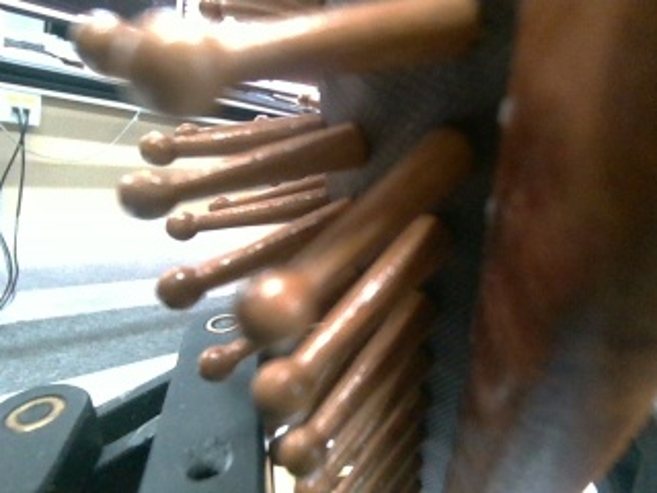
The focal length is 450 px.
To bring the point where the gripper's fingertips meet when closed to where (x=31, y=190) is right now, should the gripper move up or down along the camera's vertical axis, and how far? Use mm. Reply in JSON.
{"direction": "up", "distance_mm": 161}

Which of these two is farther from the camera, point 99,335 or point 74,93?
point 99,335

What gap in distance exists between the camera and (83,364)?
1270mm

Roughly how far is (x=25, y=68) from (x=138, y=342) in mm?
847

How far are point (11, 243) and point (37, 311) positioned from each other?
0.234 meters

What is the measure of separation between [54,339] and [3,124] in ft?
1.975

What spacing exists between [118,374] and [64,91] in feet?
2.236

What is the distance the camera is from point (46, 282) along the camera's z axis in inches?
55.47

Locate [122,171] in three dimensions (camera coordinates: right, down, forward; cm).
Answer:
(-62.3, -22.8, 138.7)

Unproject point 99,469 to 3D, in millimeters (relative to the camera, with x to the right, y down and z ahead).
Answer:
(-32, 31, 65)

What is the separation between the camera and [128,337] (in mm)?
1408

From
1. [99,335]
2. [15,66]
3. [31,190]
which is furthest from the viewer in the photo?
[99,335]

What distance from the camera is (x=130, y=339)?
1.403 meters

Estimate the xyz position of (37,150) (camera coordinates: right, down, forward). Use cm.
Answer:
(-77.2, -25.5, 122.8)

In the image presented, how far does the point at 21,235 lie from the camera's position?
1.297 metres

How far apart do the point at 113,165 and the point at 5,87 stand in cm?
32.3

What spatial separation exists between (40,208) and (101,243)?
0.680ft

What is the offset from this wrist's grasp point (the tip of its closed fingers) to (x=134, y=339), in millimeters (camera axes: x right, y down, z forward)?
(-613, 281, 1295)

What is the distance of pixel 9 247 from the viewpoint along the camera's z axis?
4.229ft

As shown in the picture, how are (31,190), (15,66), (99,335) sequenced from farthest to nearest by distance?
(99,335), (31,190), (15,66)

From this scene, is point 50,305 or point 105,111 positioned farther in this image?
point 50,305

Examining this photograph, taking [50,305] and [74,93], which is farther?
[50,305]

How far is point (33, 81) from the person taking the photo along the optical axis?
834 millimetres

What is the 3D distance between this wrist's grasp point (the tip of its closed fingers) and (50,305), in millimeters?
1581

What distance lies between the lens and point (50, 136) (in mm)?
1234

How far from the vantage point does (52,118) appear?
121.8cm
